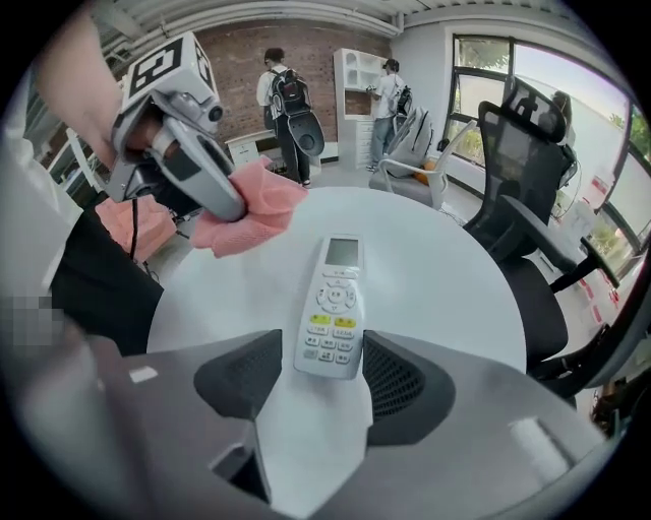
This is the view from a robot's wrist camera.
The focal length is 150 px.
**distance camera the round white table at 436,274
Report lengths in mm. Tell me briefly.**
The round white table at 436,274 is at a depth of 158 millimeters.

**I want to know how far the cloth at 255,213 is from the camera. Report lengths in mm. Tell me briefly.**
From the lens, the cloth at 255,213 is about 120 millimeters away.

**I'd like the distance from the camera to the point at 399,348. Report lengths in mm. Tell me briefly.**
Along the camera's viewing axis, the point at 399,348 is 73 millimeters out.

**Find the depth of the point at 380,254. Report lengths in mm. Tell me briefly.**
The camera is separated from the point at 380,254 by 184 millimeters.

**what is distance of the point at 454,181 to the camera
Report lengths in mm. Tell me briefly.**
The point at 454,181 appears at a camera distance of 2126 millimeters.

